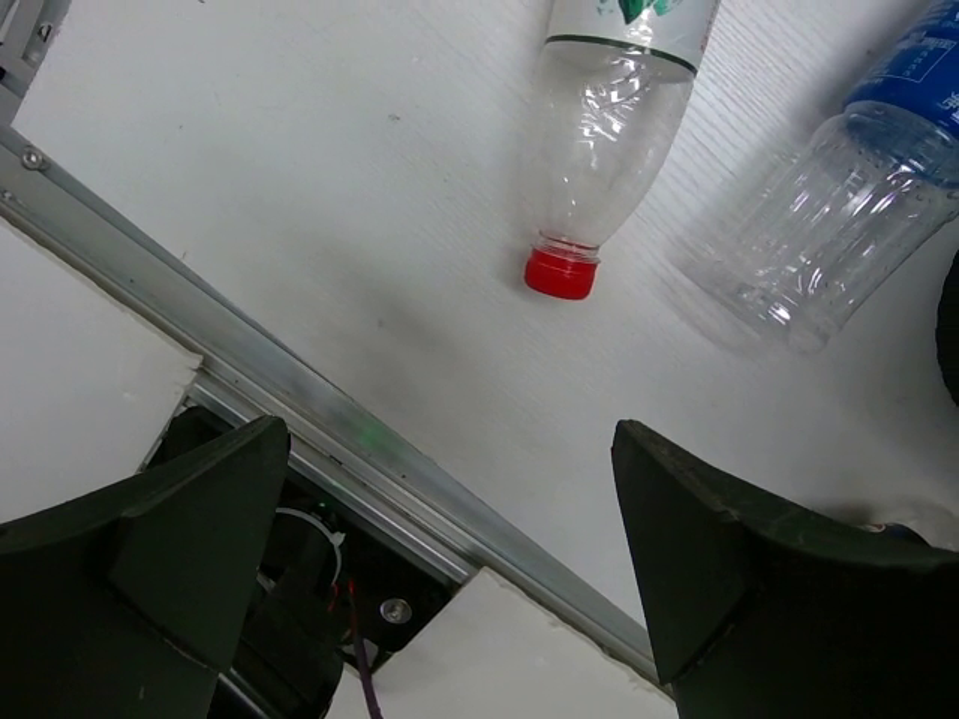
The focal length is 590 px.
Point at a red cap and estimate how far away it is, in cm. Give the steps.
Location: (564, 277)
Opposite edges: (525, 268), (593, 283)
Span in pixels = √((593 − 525)² + (283 − 268)²) = 70 px
Real span ≈ 3.1 cm
Depth = focal length × real span ÷ span in pixels = 590 × 3.1 ÷ 70 = 26.1 cm
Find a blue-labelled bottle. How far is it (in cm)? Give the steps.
Location: (871, 190)
Opposite edges: (817, 131), (933, 233)
Span in pixels = √((933 − 817)² + (233 − 131)²) = 154 px
Real span ≈ 6.7 cm
Depth = focal length × real span ÷ span in pixels = 590 × 6.7 ÷ 154 = 25.7 cm
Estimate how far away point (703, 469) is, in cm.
10.6
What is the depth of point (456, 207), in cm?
29.7
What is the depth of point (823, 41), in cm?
25.9
